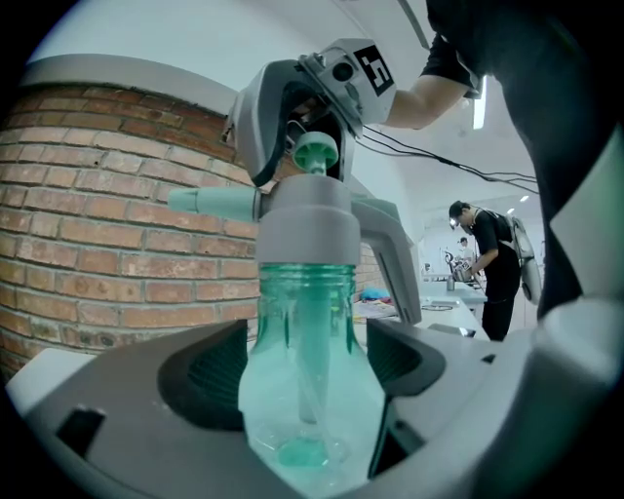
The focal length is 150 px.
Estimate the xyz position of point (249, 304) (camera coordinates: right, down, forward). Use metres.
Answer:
(-0.173, 0.158, 0.387)

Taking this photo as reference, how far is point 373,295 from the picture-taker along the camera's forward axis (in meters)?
0.833

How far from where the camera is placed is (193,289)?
0.289 metres

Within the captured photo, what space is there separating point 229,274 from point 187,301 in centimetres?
12.5

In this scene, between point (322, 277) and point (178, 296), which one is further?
point (178, 296)

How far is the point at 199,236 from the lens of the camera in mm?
313

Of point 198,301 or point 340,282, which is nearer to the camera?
point 340,282

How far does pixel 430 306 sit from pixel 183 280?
3.162ft

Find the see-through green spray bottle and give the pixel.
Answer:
(310, 400)

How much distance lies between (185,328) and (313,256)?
400mm

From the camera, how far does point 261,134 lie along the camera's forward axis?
6.4cm

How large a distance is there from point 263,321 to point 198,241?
13.87 inches

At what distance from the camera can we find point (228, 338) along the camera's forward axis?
5.8cm

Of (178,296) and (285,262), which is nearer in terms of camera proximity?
(285,262)

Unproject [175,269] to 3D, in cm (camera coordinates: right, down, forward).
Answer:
(-30.7, 4.7, 26.4)

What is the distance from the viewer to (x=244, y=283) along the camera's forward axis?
0.387 m

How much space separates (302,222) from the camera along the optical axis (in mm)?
64

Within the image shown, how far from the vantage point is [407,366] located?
4.5cm
